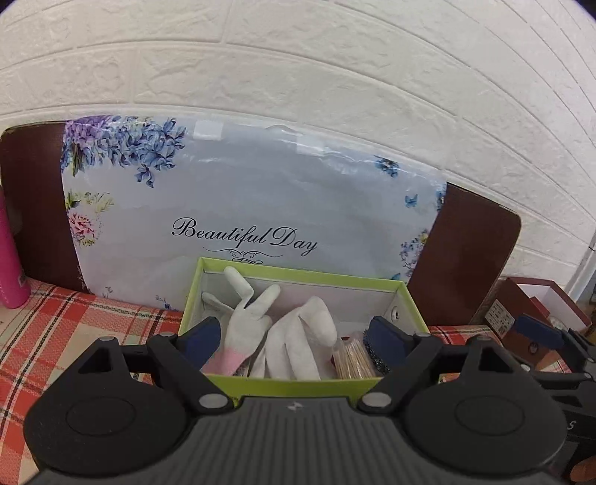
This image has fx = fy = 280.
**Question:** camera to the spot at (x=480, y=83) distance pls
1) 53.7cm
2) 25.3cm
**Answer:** 2)

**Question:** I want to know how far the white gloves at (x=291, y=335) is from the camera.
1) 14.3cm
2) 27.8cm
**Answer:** 2)

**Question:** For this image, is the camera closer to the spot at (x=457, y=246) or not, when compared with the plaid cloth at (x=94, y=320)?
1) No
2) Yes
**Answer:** 1)

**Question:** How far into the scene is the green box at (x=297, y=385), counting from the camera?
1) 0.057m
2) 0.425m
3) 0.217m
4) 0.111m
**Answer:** 3)

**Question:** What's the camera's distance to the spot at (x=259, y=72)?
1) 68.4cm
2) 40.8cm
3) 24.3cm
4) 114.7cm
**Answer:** 3)

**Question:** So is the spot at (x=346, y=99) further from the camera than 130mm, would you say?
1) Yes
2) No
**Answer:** 1)

